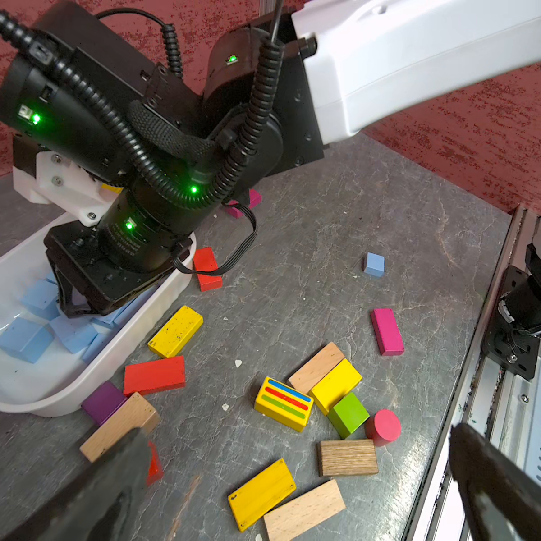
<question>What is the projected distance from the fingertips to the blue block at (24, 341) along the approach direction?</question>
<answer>Approximately 18.4 centimetres</answer>
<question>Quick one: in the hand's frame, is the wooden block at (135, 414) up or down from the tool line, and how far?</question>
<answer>Down by 16.1 centimetres</answer>
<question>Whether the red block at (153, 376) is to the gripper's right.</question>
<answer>No</answer>
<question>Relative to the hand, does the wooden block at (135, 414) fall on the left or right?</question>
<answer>Left</answer>
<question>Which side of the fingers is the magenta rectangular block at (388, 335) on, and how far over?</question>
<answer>Right by 12.0 centimetres</answer>
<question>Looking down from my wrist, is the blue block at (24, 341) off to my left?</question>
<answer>Yes</answer>
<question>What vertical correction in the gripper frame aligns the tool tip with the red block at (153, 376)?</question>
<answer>Down by 15.9 centimetres</answer>
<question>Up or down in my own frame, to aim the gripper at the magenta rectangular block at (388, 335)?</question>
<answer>Down</answer>
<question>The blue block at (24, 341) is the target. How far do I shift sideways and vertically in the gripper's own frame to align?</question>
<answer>Left by 28.1 centimetres; down by 11.5 centimetres</answer>
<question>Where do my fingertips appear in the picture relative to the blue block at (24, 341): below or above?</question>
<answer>Below</answer>
